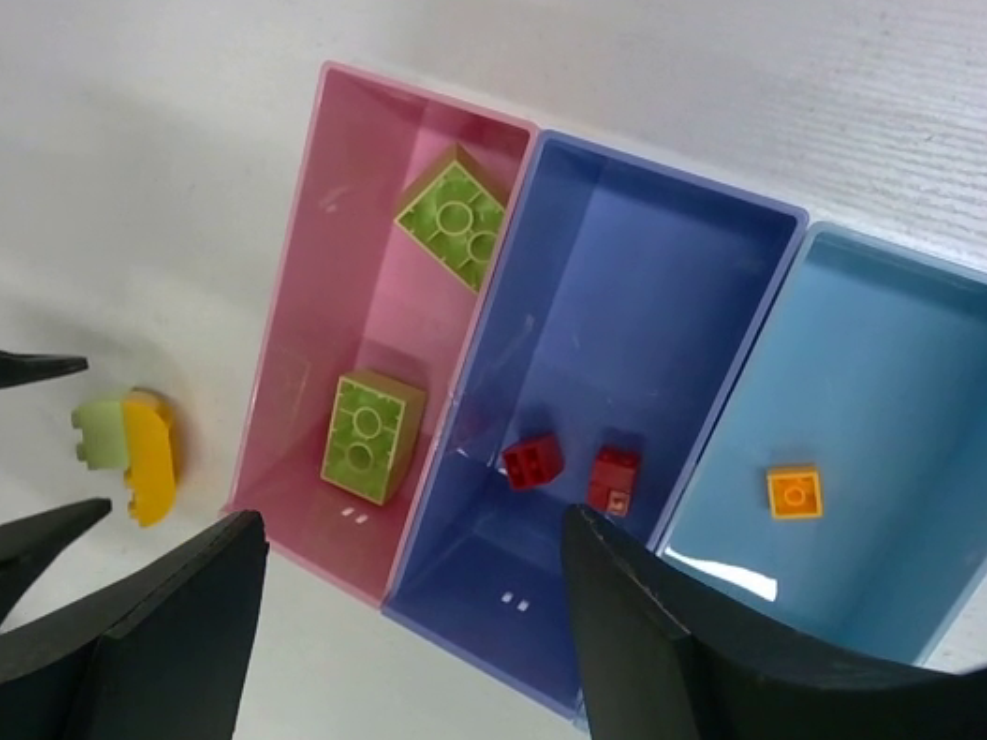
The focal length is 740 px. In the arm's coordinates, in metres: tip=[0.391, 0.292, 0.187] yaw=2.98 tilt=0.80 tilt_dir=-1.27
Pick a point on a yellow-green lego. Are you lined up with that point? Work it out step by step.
Yellow-green lego: at (379, 411)
Where the gripper would land if it went straight down: (591, 412)
Gap right in the image ~ -0.082 m
Gap up in the image ~ 0.000 m
Image right, in the arm's axes = (cos(yaw), sin(yaw)) = (cos(2.98), sin(2.98)) = (-0.987, 0.161)
Image up, in the arm's axes = (-sin(yaw), cos(yaw)) = (-0.161, -0.987)
Move = gap right * image right + gap up * image up = -0.082 * (-0.987, 0.161) + 0.000 * (-0.161, -0.987) = (0.081, -0.013) m
New position = tip + move = (0.391, 0.292) + (0.081, -0.013) = (0.472, 0.279) m
Length of the move = sqrt(0.081**2 + (-0.013)**2) = 0.082 m
Lined up (within 0.02 m)? 0.082 >= 0.02, so no
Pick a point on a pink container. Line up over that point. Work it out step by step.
Pink container: at (362, 300)
Where the gripper would land if it went straight down: (591, 412)
Gap right in the image ~ -0.094 m
Gap up in the image ~ 0.044 m
Image right, in the arm's axes = (cos(yaw), sin(yaw)) = (cos(2.98), sin(2.98)) = (-0.987, 0.161)
Image up, in the arm's axes = (-sin(yaw), cos(yaw)) = (-0.161, -0.987)
Move = gap right * image right + gap up * image up = -0.094 * (-0.987, 0.161) + 0.044 * (-0.161, -0.987) = (0.086, -0.059) m
New position = tip + move = (0.391, 0.292) + (0.086, -0.059) = (0.477, 0.233) m
Length of the move = sqrt(0.086**2 + (-0.059)**2) = 0.104 m
Lined up to begin with (within 0.02 m)? 0.104 >= 0.02, so no
